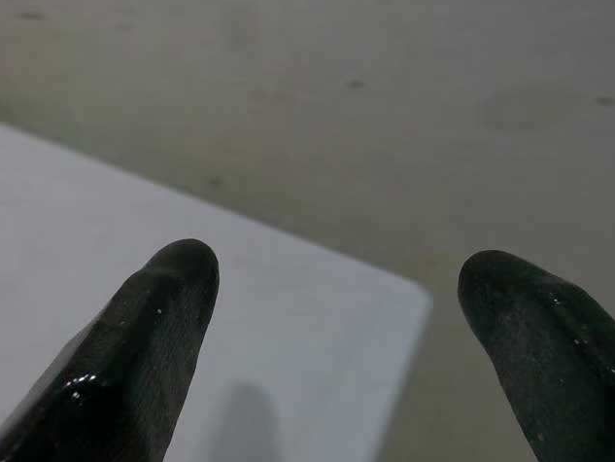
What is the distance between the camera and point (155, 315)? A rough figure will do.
67 mm
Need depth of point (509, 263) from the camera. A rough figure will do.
89 mm
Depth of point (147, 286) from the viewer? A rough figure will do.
72 mm
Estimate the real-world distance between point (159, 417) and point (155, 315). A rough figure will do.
18 mm
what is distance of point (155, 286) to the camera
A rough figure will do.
72 mm
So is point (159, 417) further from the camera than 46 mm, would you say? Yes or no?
yes
